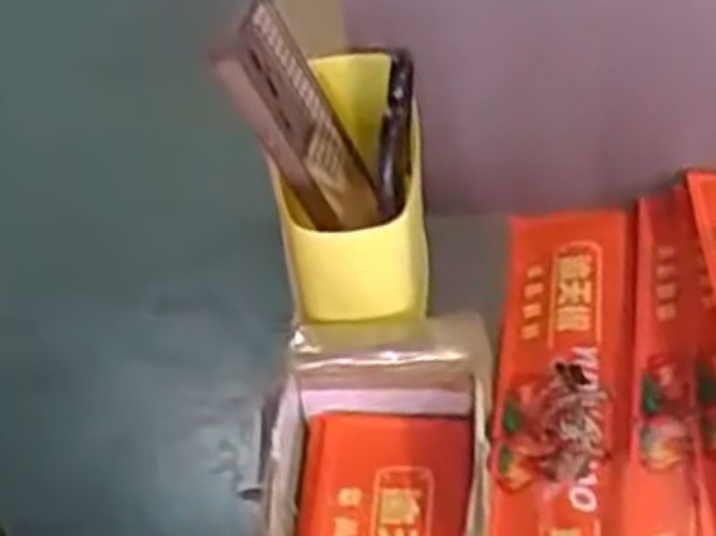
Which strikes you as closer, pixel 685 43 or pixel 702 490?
pixel 702 490

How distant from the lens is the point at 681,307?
0.595m

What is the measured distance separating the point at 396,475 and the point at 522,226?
0.218m

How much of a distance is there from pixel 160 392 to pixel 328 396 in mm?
1052

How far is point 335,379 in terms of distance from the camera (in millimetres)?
559

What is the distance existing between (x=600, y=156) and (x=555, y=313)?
0.381 ft

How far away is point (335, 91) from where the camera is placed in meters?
0.637

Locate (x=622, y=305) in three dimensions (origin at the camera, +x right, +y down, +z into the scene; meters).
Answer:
(0.149, 0.021, 0.612)

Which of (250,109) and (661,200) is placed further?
(661,200)

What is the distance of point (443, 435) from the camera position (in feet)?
1.847

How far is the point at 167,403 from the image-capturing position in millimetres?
1547

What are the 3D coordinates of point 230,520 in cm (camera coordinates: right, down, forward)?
(-15.6, 31.0, 135.0)

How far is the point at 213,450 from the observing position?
139.2cm

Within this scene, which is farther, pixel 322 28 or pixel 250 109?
pixel 322 28

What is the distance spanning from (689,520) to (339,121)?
0.297m

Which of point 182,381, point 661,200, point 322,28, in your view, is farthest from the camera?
point 182,381

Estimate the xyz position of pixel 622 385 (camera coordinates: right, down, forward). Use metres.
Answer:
(0.138, 0.061, 0.565)

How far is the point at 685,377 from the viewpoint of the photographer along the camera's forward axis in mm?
548

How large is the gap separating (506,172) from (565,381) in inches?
7.03

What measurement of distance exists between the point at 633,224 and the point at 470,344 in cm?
17.0

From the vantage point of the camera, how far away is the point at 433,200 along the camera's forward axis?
72.9 centimetres

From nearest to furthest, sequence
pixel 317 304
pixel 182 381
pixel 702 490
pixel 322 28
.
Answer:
pixel 702 490 < pixel 317 304 < pixel 322 28 < pixel 182 381

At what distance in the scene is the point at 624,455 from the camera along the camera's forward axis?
531 millimetres
